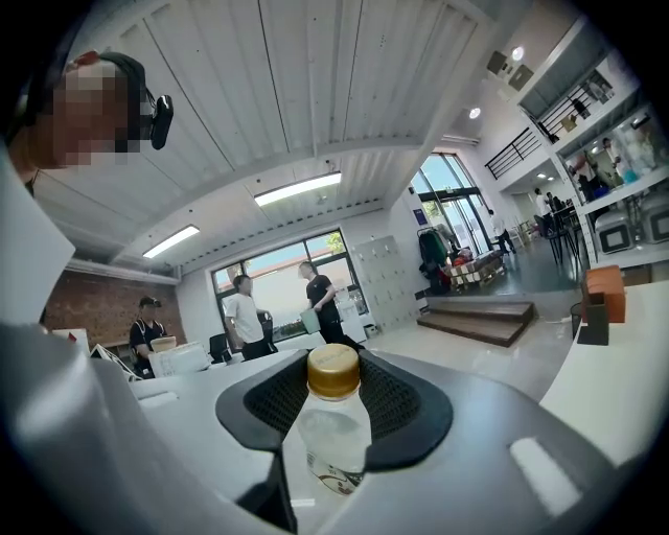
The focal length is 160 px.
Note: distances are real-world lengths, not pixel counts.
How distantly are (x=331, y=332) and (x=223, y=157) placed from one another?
248.9 cm

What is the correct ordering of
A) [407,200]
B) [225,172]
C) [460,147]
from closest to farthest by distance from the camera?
1. [225,172]
2. [407,200]
3. [460,147]

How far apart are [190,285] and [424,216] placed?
629.2cm

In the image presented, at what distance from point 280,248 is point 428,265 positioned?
3486 mm

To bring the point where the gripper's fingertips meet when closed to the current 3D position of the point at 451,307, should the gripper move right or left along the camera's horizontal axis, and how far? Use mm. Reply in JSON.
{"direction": "right", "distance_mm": 1956}

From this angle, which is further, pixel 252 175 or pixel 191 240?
pixel 191 240

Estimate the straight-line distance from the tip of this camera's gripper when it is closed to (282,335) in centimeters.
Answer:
383.6

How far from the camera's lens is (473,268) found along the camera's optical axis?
7.341 ft

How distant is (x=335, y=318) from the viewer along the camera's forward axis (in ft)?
6.473

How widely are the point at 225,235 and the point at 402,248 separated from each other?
3.970m

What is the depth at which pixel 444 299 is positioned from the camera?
267.2 centimetres

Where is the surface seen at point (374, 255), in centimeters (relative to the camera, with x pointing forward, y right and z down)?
(310.9, 80.0, -33.2)

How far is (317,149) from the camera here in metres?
1.668

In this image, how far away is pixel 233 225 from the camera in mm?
2645

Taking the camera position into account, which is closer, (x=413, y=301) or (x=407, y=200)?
(x=413, y=301)

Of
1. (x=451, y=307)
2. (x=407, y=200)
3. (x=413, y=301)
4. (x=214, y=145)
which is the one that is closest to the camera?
(x=214, y=145)

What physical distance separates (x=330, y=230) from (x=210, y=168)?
9.096ft

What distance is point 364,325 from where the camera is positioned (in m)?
3.368

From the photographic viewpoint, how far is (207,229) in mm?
2392

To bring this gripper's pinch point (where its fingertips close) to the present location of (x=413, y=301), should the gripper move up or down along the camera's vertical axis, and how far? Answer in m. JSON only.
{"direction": "down", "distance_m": 0.556}

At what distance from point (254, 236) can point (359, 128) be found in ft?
9.731

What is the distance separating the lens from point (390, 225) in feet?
12.101

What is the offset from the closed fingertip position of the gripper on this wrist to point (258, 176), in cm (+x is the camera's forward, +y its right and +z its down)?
(151.5, -90.8, -120.8)

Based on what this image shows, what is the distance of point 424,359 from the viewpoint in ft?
5.089

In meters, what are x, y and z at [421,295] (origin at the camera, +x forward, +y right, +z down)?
(3.424, 2.040, 0.545)

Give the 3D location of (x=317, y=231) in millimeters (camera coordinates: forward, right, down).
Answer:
(3652, -418, -960)

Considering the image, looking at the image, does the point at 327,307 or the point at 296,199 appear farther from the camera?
the point at 296,199
